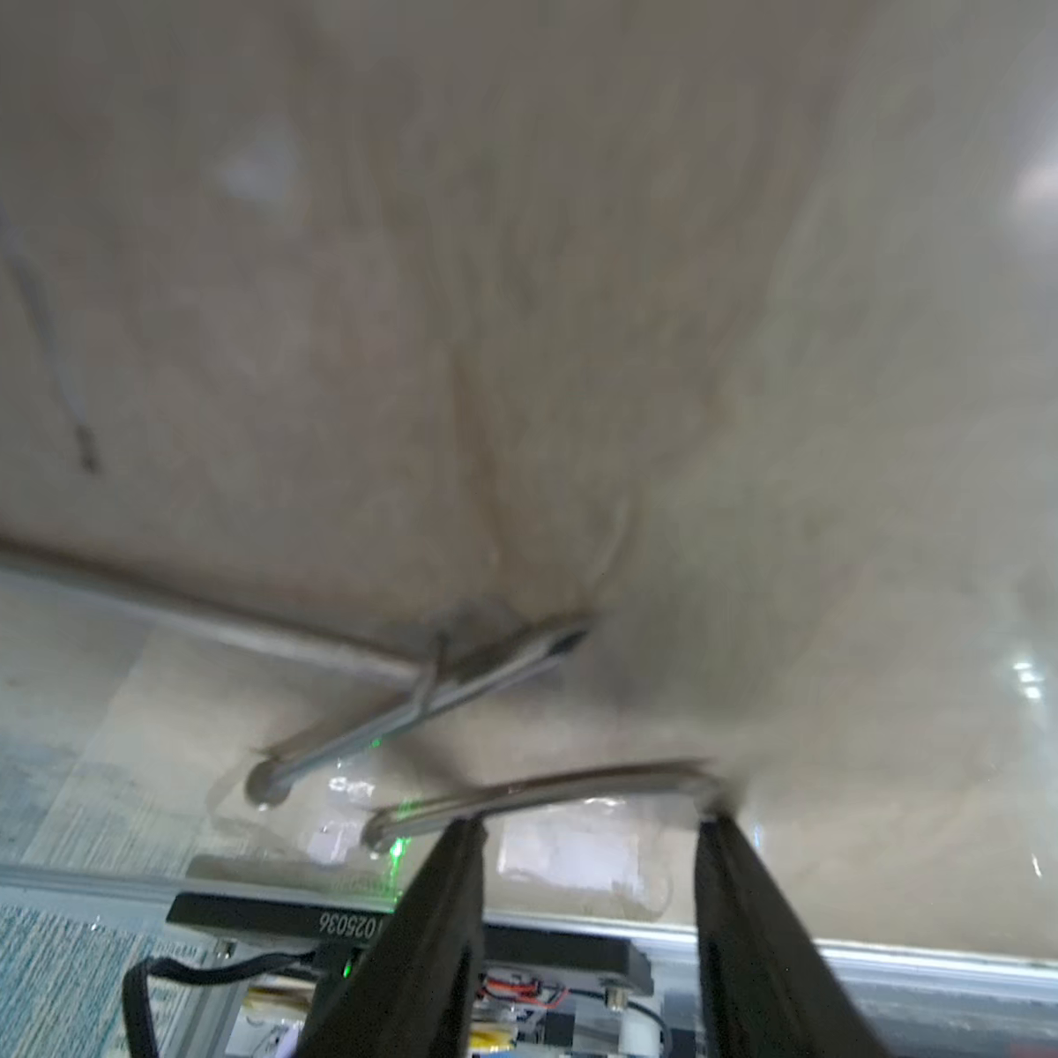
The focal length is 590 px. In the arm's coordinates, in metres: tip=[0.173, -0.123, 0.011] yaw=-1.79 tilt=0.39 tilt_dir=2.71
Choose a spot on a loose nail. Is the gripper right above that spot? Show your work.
Loose nail: at (536, 793)
Going straight down, the gripper lands at: (606, 824)
Offset right in the image ≈ -0.010 m
Offset up in the image ≈ 0.014 m
Image right, in the arm's axes = (cos(yaw), sin(yaw)) = (cos(-1.79), sin(-1.79)) = (-0.217, -0.976)
Image up, in the arm's axes = (-sin(yaw), cos(yaw)) = (0.976, -0.217)
Move = offset right × image right + offset up × image up = -0.010 × (-0.217, -0.976) + 0.014 × (0.976, -0.217) = (0.016, 0.007) m
Target = tip + move = (0.173, -0.123) + (0.016, 0.007) = (0.189, -0.116) m
Length of the move = √(0.016² + 0.007²) = 0.017 m
Lined up (within 0.02 m)? 0.017 < 0.02, so yes
